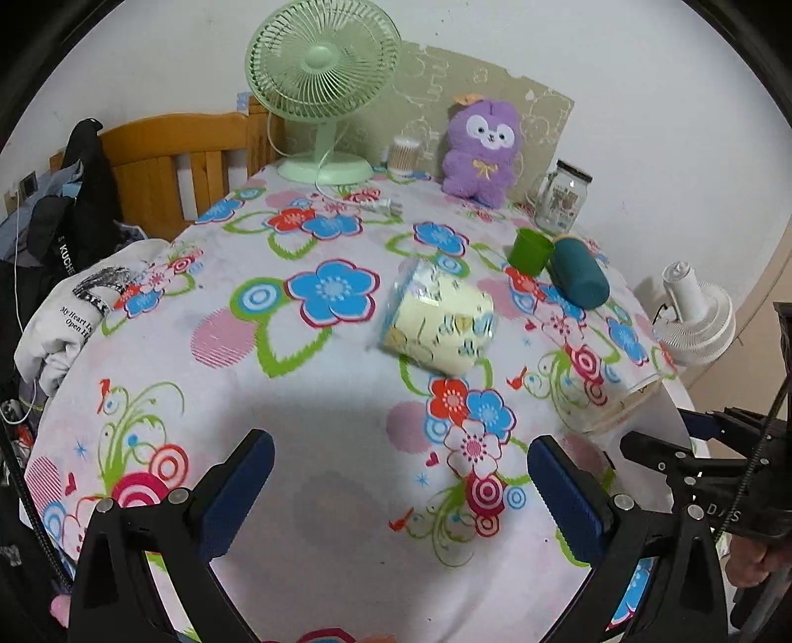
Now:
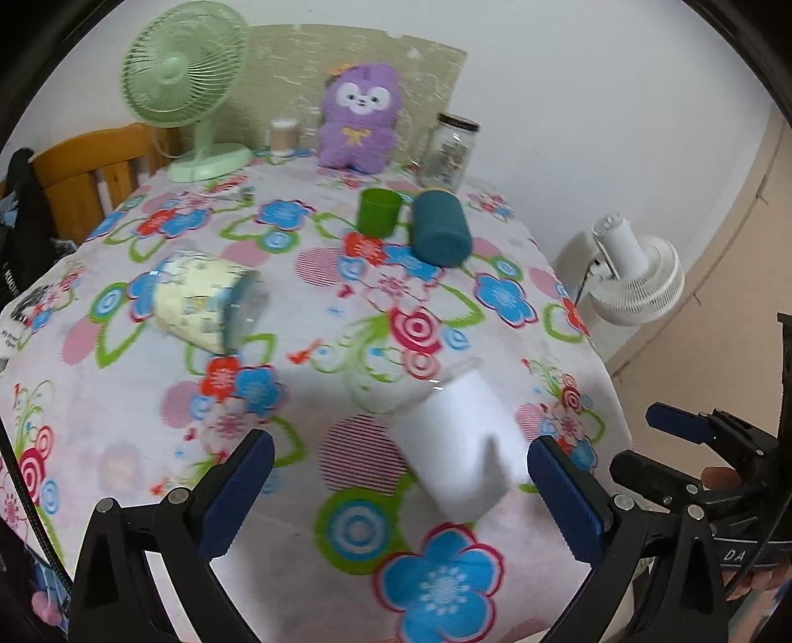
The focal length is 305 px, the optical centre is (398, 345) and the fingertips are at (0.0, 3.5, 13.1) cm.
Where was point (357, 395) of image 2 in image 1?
[565, 418]
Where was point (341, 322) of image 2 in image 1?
[535, 353]
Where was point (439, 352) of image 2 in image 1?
[604, 384]
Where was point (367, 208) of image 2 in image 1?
[523, 248]
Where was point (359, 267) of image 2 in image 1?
[530, 303]
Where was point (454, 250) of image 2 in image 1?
[596, 296]
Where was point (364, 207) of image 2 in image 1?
[519, 246]
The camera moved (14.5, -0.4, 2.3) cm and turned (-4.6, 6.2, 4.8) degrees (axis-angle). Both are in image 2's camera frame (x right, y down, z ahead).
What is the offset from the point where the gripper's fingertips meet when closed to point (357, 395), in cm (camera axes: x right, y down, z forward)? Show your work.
In image 1: (565, 418)
Lens distortion: too large to triangulate
Depth ≈ 21.2 cm
Right of the camera = (x − centre x) × depth ÷ focal length = (357 − 398) × 21.2 ÷ 305 = -2.8 cm
Down from the camera = (y − centre y) × depth ÷ focal length = (395 − 345) × 21.2 ÷ 305 = 3.5 cm
From the fingertips = (right, down, depth) − fingertips = (-2.8, 3.5, 21.2) − (0.0, 3.5, 13.1) = (-2.8, 0.0, 8.1) cm
Between the fingers? no
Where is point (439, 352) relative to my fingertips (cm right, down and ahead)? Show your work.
In image 1: (604, 384)
Lens distortion: too large to triangulate
Depth ≈ 25.4 cm
Right of the camera = (x − centre x) × depth ÷ focal length = (439 − 398) × 25.4 ÷ 305 = 3.4 cm
Down from the camera = (y − centre y) × depth ÷ focal length = (352 − 345) × 25.4 ÷ 305 = 0.6 cm
From the fingertips = (right, down, depth) − fingertips = (3.4, 0.6, 25.4) − (0.0, 3.5, 13.1) = (3.4, -2.9, 12.3) cm
Between the fingers? no
